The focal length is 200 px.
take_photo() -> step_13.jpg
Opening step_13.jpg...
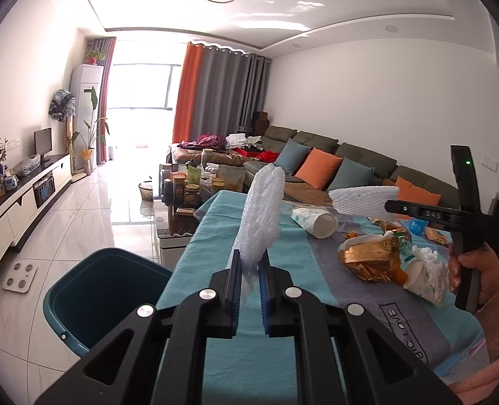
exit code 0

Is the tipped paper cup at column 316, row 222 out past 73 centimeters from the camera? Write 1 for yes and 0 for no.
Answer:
0
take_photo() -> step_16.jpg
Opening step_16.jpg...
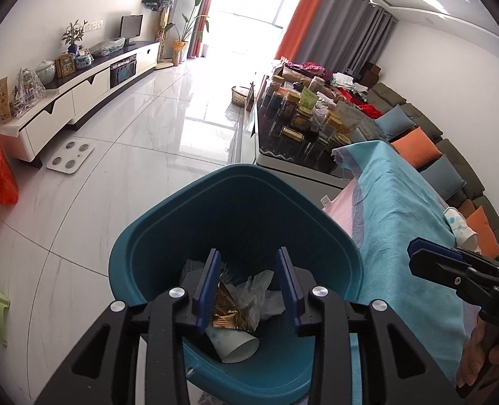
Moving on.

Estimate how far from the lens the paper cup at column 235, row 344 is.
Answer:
around 17.6 centimeters
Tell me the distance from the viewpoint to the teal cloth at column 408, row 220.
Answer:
around 15.6 centimeters
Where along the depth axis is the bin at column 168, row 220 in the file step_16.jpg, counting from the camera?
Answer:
around 16.2 centimeters
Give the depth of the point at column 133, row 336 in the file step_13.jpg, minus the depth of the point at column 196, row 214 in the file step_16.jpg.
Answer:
-14.0 centimeters
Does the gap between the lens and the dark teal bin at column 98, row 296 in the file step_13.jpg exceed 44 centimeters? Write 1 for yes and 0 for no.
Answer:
0
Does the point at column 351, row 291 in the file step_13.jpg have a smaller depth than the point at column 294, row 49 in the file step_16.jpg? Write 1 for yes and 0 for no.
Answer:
1
